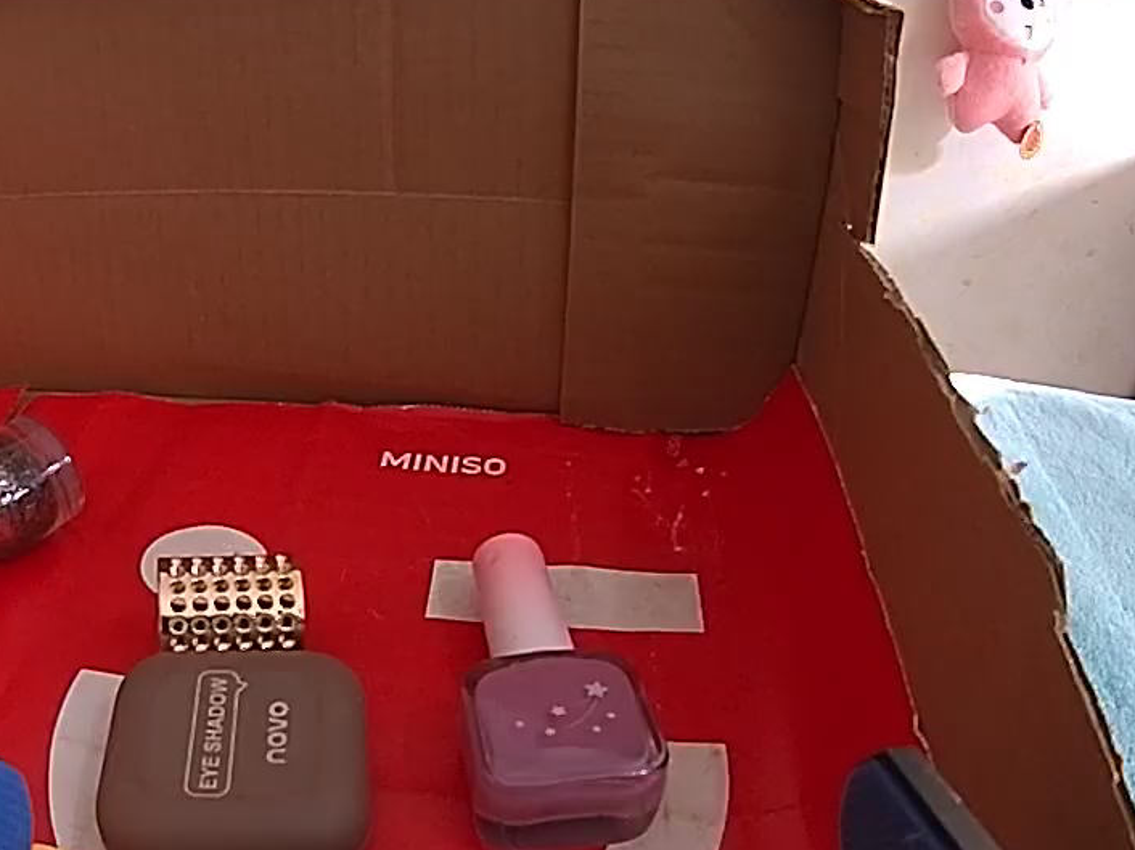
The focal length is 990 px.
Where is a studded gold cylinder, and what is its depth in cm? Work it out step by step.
Position in the image: (233, 608)
Opposite edges: (158, 602), (303, 602)
Size in pixels = 303 - 158 = 145 px
True size ≈ 2.9 cm
Distance = focal length × true size / size in pixels = 990 × 2.9 / 145 = 19.8 cm
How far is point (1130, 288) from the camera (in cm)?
112.1
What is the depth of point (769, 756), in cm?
18.5
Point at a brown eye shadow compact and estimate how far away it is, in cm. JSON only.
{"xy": [238, 768], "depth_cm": 16.1}
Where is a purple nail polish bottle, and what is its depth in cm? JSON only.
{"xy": [560, 712], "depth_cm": 17.3}
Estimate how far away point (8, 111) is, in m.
0.255
